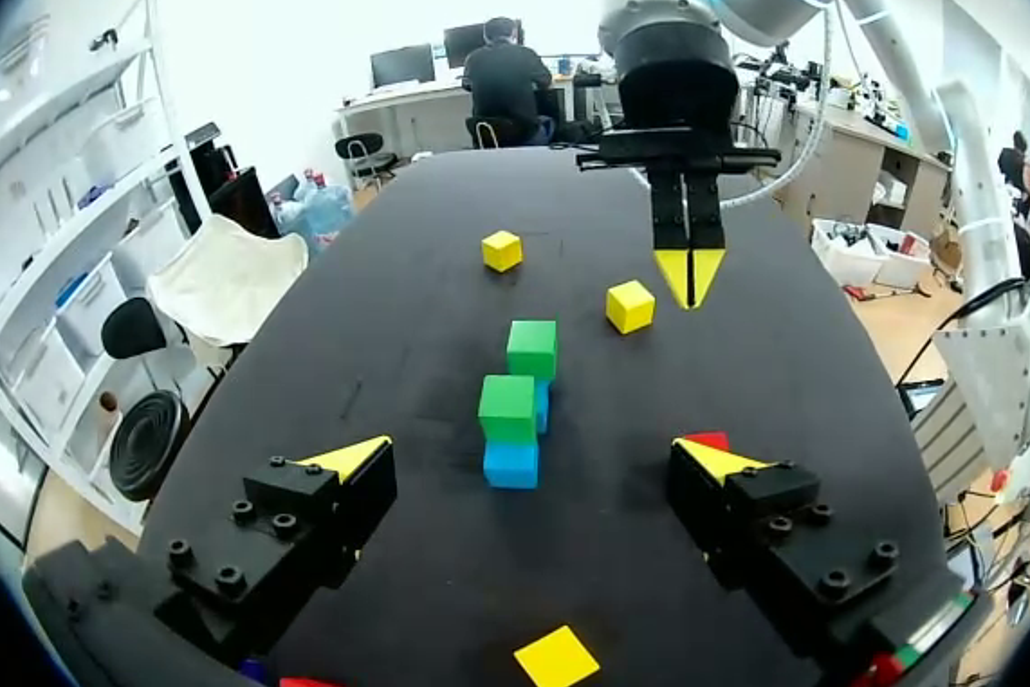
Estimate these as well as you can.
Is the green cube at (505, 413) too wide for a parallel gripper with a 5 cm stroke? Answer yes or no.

No.

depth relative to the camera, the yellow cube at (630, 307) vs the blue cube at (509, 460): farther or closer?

Farther.

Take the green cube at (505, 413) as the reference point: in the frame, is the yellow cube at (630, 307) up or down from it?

Up.

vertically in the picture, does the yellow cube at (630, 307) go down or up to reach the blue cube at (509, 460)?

Down.

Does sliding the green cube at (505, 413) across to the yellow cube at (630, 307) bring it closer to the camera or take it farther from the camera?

Farther.

